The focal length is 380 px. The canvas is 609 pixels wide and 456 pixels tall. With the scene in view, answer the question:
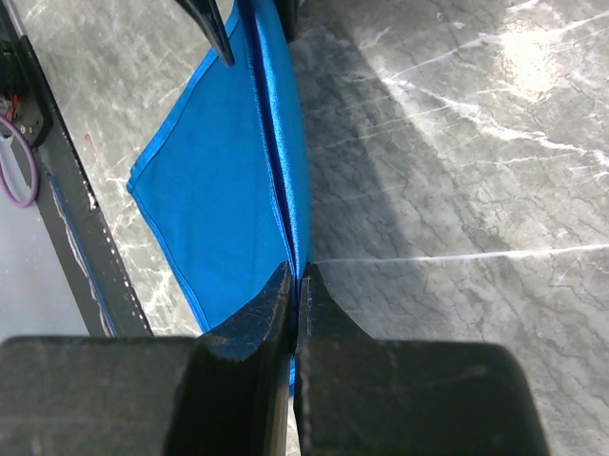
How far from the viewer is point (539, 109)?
0.172 metres

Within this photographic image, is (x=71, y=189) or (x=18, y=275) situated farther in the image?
(x=18, y=275)

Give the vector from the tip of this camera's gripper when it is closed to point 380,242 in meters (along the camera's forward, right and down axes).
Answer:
(0.076, 0.046, -0.008)

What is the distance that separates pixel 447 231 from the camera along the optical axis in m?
0.203

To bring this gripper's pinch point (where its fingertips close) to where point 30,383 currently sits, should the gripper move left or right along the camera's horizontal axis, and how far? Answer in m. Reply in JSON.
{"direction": "left", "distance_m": 0.019}

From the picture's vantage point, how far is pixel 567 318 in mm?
177

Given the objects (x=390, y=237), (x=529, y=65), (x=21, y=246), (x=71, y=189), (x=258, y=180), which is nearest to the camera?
(x=529, y=65)

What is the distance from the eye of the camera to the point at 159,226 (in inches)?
13.26

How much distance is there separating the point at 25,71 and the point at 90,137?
5.55 inches

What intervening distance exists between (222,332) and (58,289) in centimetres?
50.6

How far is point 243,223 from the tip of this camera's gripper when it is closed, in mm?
139

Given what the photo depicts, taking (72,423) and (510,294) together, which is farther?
(510,294)

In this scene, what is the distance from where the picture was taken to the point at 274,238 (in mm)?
261

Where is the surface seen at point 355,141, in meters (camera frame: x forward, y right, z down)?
(0.225, 0.026, -0.051)

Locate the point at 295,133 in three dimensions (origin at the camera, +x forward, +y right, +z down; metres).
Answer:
(0.177, -0.008, -0.044)

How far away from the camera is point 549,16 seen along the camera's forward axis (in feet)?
0.542

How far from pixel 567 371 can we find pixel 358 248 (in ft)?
0.407

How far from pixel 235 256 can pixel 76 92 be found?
0.906 feet

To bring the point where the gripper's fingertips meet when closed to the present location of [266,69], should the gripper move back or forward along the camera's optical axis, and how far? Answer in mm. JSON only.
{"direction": "forward", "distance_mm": 23}

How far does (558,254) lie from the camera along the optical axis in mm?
176

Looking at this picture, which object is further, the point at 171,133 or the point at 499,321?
the point at 171,133

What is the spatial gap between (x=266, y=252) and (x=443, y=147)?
138mm

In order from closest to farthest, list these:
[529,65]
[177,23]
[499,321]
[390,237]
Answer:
[529,65] < [499,321] < [390,237] < [177,23]

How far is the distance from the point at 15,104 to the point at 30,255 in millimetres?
199

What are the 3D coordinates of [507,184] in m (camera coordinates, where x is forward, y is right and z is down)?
(0.184, 0.097, -0.020)

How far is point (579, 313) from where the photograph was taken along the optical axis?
17.5 cm

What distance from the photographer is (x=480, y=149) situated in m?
0.188
